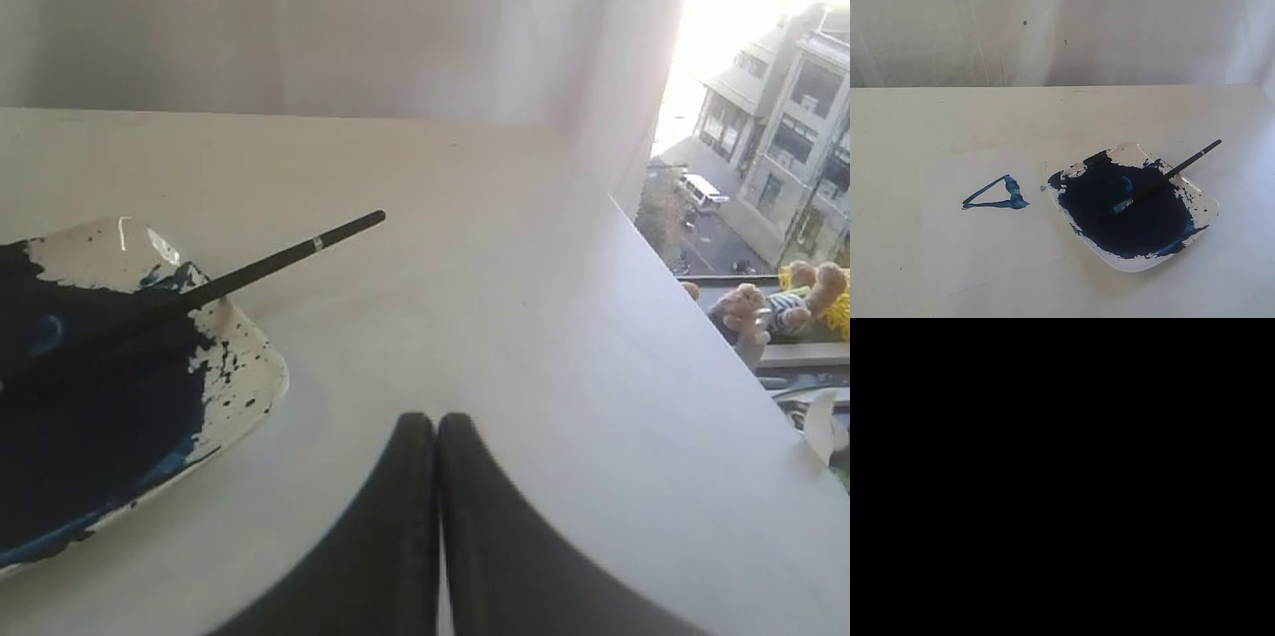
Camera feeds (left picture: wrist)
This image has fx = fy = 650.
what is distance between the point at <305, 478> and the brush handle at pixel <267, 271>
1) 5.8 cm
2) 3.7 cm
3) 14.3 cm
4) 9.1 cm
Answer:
3)
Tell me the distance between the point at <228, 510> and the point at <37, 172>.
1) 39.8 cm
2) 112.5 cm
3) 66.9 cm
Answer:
1)
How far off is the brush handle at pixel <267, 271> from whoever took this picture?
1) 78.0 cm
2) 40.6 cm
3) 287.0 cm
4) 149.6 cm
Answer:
2)
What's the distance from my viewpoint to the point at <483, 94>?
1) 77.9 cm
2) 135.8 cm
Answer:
1)
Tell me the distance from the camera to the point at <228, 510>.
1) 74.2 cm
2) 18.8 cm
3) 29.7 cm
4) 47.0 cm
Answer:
3)
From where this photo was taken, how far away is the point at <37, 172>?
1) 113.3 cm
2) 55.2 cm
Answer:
2)
